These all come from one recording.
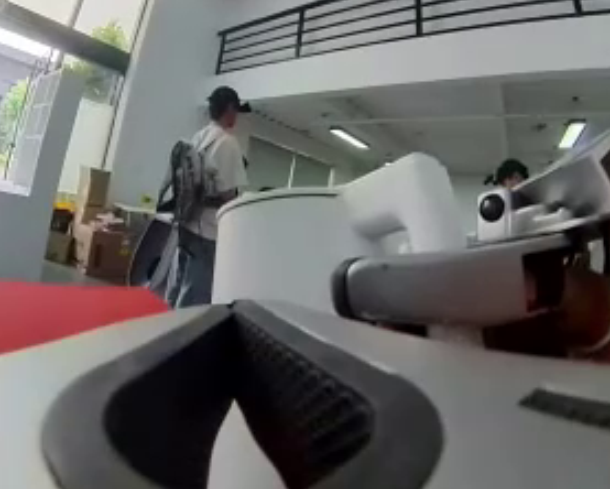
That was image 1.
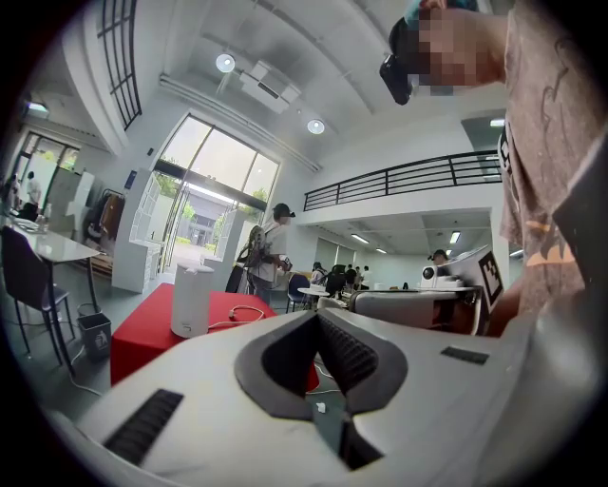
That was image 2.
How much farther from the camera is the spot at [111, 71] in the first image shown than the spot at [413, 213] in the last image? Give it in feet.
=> 2.3
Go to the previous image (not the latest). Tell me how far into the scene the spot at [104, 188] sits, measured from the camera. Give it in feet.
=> 9.2
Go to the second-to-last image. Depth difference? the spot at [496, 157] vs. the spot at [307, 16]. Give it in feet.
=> 5.8
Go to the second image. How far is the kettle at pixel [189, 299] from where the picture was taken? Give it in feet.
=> 1.0
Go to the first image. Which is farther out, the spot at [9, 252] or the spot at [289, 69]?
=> spot at [289, 69]
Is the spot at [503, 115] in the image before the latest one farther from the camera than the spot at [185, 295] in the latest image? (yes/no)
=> yes
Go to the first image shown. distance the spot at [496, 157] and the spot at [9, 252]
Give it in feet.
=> 20.1
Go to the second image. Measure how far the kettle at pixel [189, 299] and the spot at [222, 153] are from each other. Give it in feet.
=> 14.0
